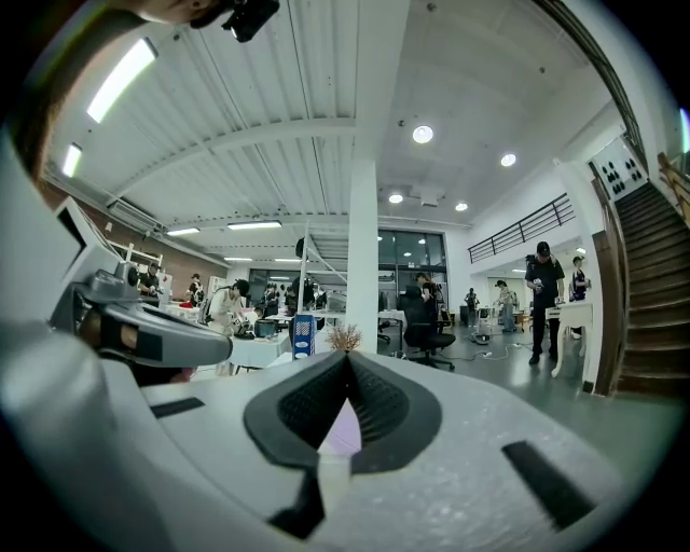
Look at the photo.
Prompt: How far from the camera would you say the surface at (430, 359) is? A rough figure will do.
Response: 177 cm

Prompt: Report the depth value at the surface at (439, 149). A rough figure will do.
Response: 411 cm

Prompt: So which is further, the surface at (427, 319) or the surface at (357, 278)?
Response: the surface at (427, 319)

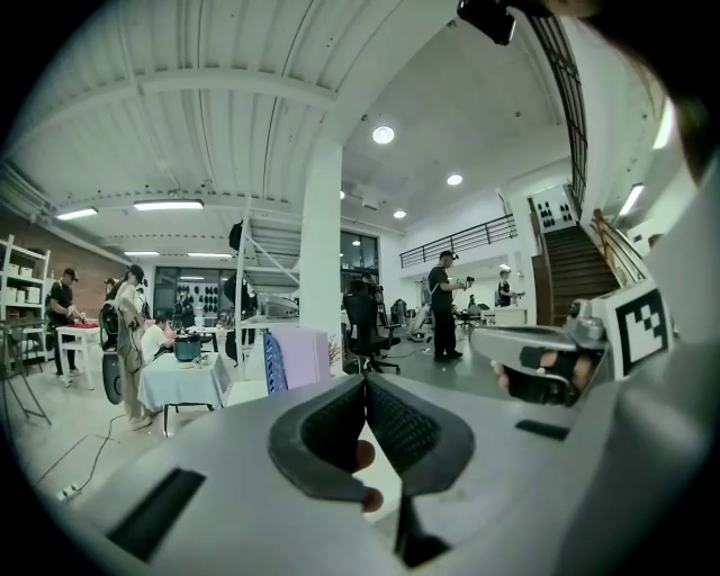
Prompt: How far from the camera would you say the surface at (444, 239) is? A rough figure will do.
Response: 623 cm

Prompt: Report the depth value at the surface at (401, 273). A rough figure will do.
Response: 797 cm

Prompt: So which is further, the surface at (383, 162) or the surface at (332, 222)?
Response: the surface at (383, 162)

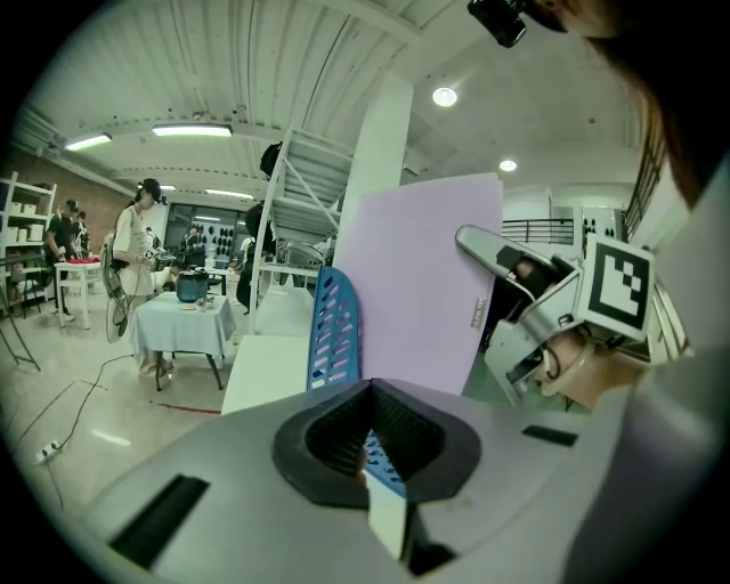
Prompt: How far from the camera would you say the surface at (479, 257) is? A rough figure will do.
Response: 15 cm

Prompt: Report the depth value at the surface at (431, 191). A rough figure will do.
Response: 19 cm

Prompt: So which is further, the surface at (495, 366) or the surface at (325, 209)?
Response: the surface at (325, 209)

